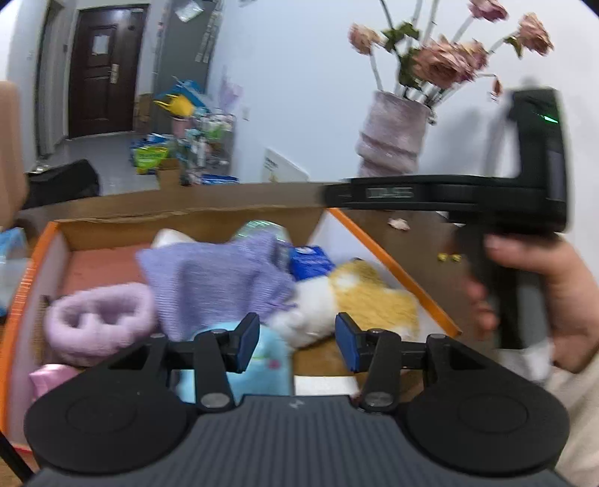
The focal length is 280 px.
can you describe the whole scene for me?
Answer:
an open cardboard box with orange edges sits on a brown table, holding a purple cloth, a fuzzy purple ring-shaped thing, a small blue pack and some other soft items. a hand on the right holds a black handheld device, and a vase of dusty pink flowers stands behind the box. in the background there's a dark door and a pile of bags and household stuff on the floor.
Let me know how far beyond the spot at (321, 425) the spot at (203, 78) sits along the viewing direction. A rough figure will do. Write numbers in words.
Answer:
Two hundred twenty-five centimetres
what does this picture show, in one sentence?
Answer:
a black gripper in front of an open box of soft, colorful items on a table, with someone's hand holding a black device on the right and a vase of flowers behind.
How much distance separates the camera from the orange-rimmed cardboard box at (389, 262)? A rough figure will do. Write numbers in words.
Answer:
Twenty-seven centimetres
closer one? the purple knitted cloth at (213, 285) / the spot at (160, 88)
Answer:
The purple knitted cloth at (213, 285)
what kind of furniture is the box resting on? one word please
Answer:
table
